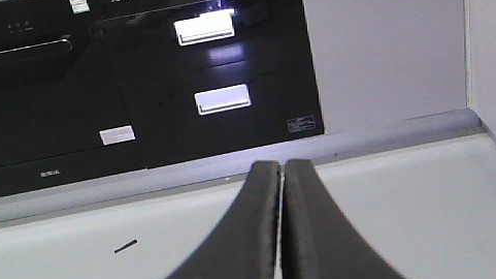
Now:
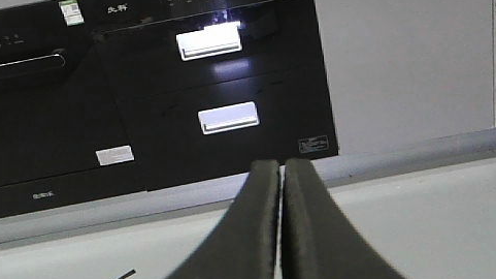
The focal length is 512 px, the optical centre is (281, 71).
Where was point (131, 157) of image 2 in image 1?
[132, 136]
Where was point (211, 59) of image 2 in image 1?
[207, 44]
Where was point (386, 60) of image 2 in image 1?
[367, 45]
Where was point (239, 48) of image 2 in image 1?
[232, 33]
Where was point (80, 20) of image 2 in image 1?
[86, 8]
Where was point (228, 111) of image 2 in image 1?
[222, 93]
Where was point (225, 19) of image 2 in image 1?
[219, 7]
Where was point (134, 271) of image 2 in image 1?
[136, 240]
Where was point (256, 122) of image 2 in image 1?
[248, 103]
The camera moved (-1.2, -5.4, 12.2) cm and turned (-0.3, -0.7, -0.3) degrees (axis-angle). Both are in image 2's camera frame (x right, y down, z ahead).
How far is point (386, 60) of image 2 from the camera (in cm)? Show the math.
Same point in image 1: (367, 45)
Lens distortion: small
Corrected for the turn = (367, 45) rotated by (0.3, 0.7, 0.3) degrees = (374, 43)
Disparity in y = 43 − 60 = -17 px
Pixels from centre = 43 − 71 = -28 px
Depth = (focal length × move down − pixels from centre × move ahead) ÷ disparity = (512 × (-5.4) − (-28) × 12.2) ÷ (-17) = (-2764.8 − (-341.6)) ÷ (-17) = -2423.2 ÷ (-17) = 142.5 cm
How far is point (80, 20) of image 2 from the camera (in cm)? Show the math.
Same point in image 1: (86, 8)
Lens distortion: small
Corrected for the turn = (86, 8) rotated by (0.3, 0.7, 0.3) degrees = (93, 5)
Disparity in y = 5 − 20 = -15 px
Pixels from centre = 5 − 71 = -66 px
Depth = (focal length × move down − pixels from centre × move ahead) ÷ disparity = (512 × (-5.4) − (-66) × 12.2) ÷ (-15) = (-2764.8 − (-805.2)) ÷ (-15) = -1959.6 ÷ (-15) = 130.6 cm
